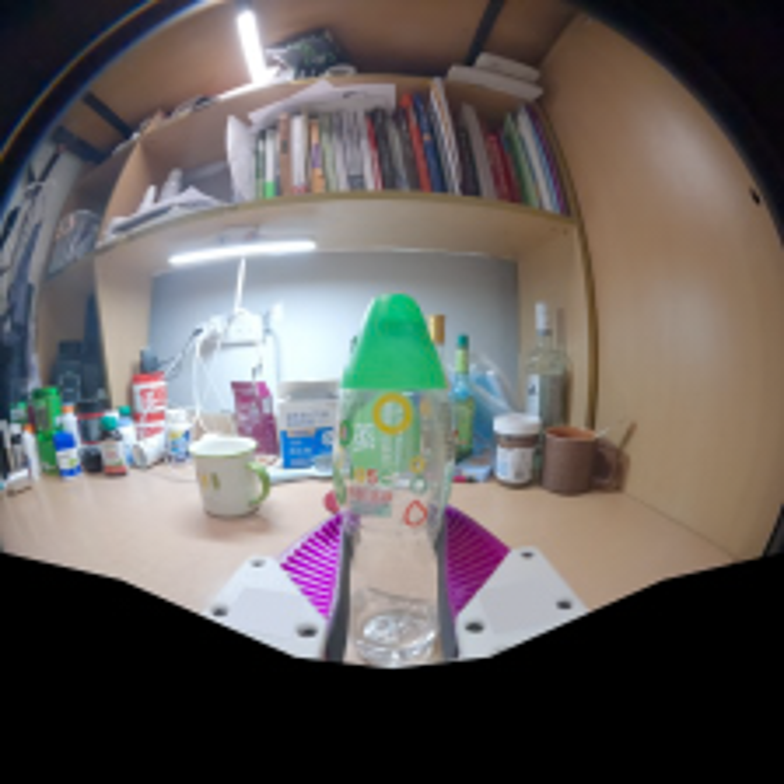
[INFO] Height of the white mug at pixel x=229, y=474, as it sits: 4 in.
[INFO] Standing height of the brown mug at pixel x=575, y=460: 3 in.
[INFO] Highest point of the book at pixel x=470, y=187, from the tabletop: 25 in.
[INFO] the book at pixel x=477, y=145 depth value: 16 in.
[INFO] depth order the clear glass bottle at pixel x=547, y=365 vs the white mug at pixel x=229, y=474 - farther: The clear glass bottle.
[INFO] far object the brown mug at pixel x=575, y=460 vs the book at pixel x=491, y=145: The book.
